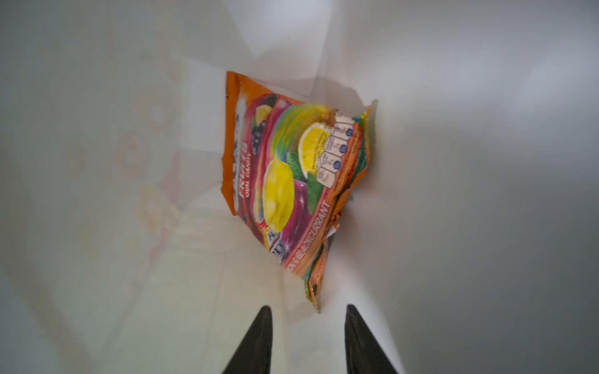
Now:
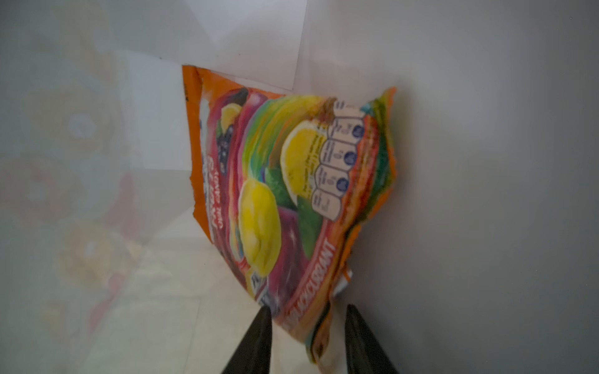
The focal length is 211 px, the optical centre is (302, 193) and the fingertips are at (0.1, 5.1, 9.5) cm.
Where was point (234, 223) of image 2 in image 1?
[259, 193]
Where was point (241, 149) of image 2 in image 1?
[270, 138]
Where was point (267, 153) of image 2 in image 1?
[289, 142]
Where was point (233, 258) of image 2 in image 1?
[254, 220]
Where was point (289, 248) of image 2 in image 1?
[299, 209]
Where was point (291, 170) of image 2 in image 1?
[305, 154]
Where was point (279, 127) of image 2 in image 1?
[299, 125]
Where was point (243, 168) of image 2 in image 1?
[271, 152]
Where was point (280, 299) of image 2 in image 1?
[289, 246]
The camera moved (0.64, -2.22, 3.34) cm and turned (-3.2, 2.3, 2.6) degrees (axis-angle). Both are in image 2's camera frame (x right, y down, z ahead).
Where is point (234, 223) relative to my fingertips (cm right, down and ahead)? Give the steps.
In image 1: (259, 193)
Lens distortion: small
Without the rotation = (259, 193) rotated by (3.2, -2.3, -2.6) degrees = (250, 183)
Shift in y = 183 - 223 = -40 px
Pixels from centre = 183 - 193 = -10 px
Depth = (focal length * move down - pixels from centre * move ahead) / shift = (211 * (-2.22) - (-10) * 3.34) / (-40) = (-468.42 - (-33.4)) / (-40) = -435.02 / (-40) = 10.9 cm
Right of the camera: about -3.5 cm
Down from the camera: about 1.4 cm
Offset = (right, down, depth) - fingertips = (-3.5, 1.4, 10.9) - (0.1, 5.1, 9.5) = (-3.6, -3.7, 1.4) cm
Is that point where the fingertips would close? no
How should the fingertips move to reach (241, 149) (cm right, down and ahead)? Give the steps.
In image 1: (270, 138)
Lens distortion: small, but non-square pixels can throw off triangulation
Depth: about 10.4 cm
Right of the camera = (x - centre x) * depth / focal length = (241 - 302) * 10.4 / 211 = -3.0 cm
Down from the camera = (y - centre y) * depth / focal length = (149 - 193) * 10.4 / 211 = -2.2 cm
Offset = (right, down, depth) - fingertips = (-3.0, -2.2, 10.4) - (0.1, 5.1, 9.5) = (-3.1, -7.3, 0.9) cm
Is that point where the fingertips would close? no
